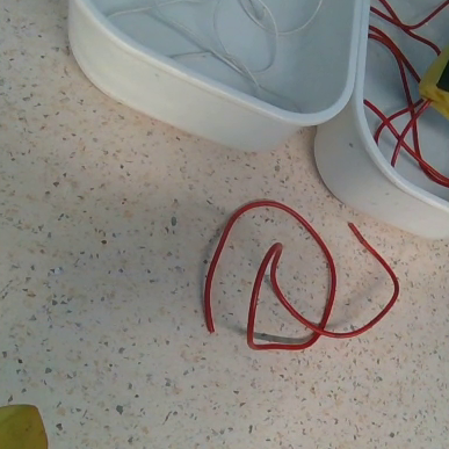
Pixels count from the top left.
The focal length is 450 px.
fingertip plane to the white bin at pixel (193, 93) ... 17.0cm
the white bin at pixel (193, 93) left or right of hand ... left
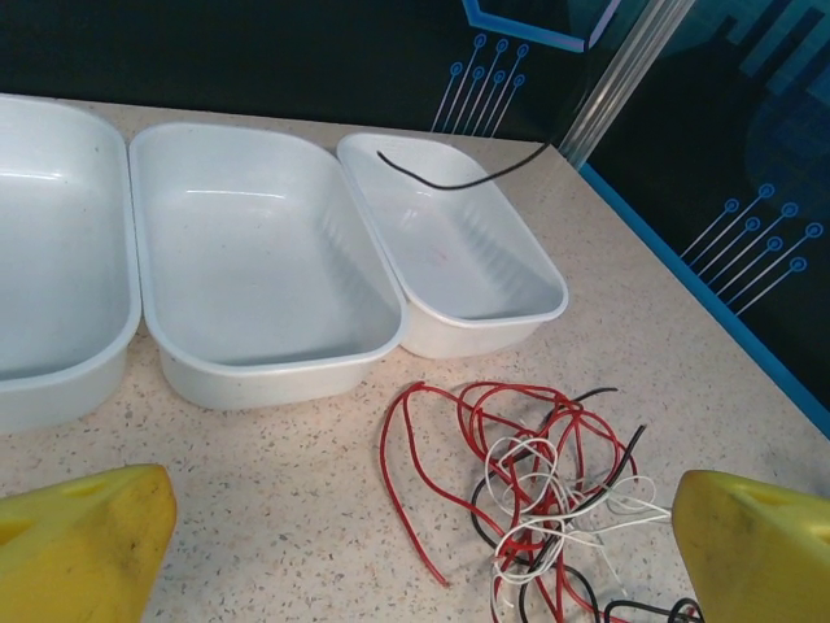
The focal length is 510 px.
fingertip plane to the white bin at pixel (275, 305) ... 28.1cm
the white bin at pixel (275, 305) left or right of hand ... left
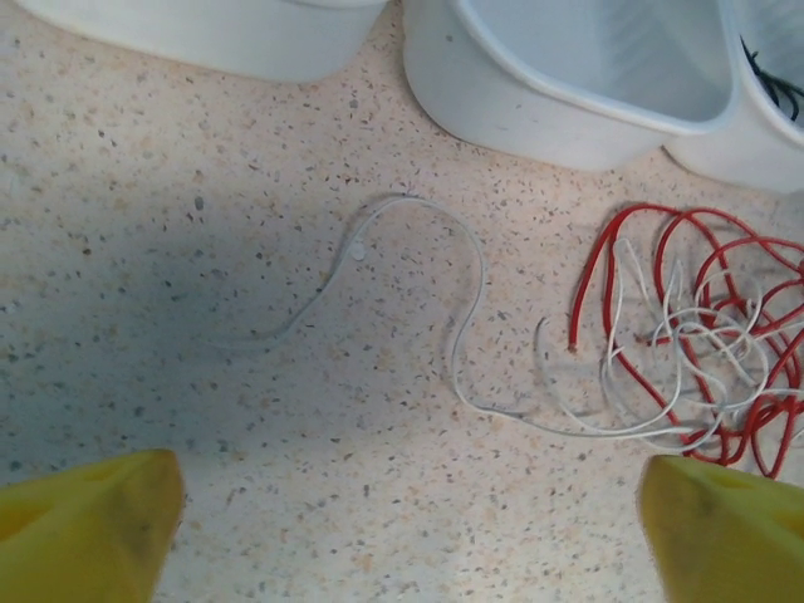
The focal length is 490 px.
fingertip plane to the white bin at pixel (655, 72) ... 23.3cm
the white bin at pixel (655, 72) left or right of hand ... right
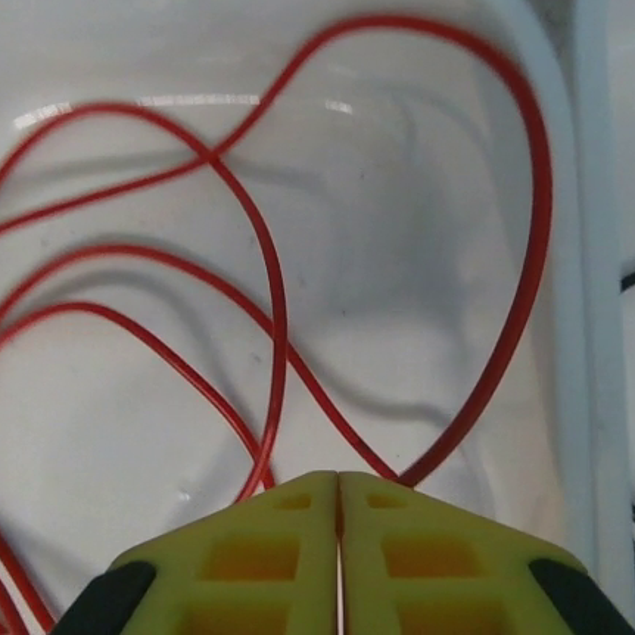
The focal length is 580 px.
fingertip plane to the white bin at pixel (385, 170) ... 8.8cm
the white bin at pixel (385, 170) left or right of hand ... right
